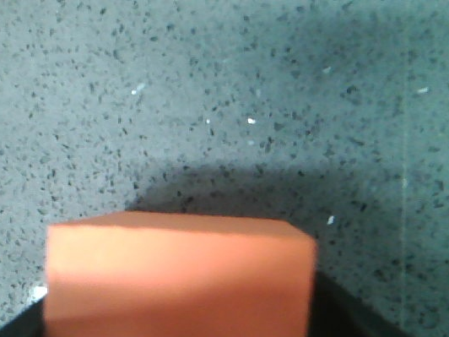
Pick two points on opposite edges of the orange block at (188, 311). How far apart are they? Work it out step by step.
True size ≈ 5.7 cm
Edges: (45, 307), (307, 315)
Size in the image = √((307 - 45)² + (315 - 307)²) = 262 px
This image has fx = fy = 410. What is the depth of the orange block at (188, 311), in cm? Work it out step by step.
Depth = focal length × true size / size in the image = 410 × 5.7 / 262 = 8.9 cm
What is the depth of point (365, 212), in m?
0.14
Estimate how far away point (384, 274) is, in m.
0.14
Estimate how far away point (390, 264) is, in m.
0.14
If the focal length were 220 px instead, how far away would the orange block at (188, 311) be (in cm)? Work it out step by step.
Depth = focal length × true size / size in the image = 220 × 5.7 / 262 = 4.8 cm
